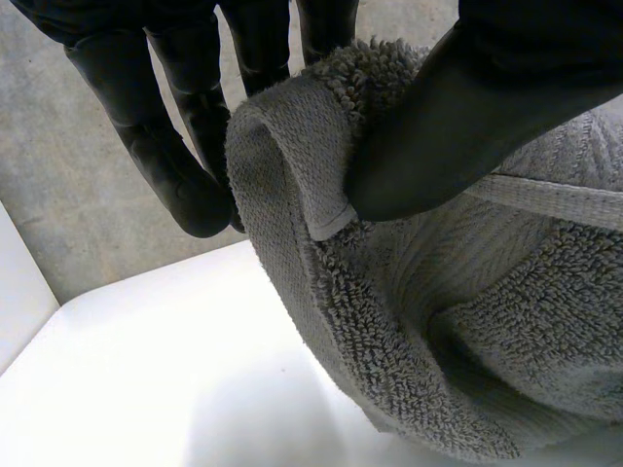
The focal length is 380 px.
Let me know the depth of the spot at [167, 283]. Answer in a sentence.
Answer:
The spot at [167, 283] has a depth from the camera of 22.4 inches.
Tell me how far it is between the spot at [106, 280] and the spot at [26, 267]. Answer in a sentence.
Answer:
The spot at [26, 267] lies at a distance from the spot at [106, 280] of about 4.4 inches.
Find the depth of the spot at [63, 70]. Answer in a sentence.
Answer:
Looking through the camera, the spot at [63, 70] is about 21.1 inches away.
